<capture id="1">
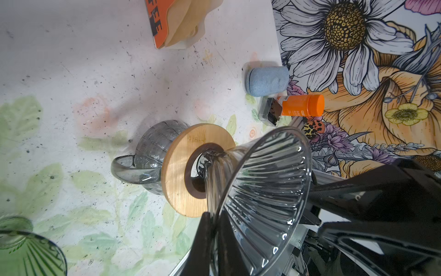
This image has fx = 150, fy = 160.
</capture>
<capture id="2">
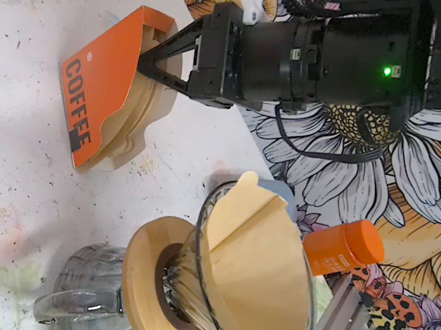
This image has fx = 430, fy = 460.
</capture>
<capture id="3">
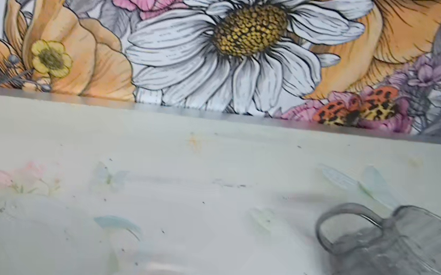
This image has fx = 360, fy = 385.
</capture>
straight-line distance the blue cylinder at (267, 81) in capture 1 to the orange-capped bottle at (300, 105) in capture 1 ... 12 cm
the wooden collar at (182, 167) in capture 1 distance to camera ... 15 cm
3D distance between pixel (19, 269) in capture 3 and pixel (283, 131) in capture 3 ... 45 cm
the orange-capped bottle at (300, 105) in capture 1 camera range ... 40 cm
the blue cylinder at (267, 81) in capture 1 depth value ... 35 cm
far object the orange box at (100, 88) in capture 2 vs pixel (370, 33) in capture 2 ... the orange box at (100, 88) in capture 2
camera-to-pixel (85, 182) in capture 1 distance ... 20 cm
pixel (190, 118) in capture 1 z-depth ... 28 cm
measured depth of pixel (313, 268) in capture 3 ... 46 cm
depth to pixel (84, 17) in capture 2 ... 50 cm
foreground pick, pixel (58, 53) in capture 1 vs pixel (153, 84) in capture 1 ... pixel (58, 53) in capture 1
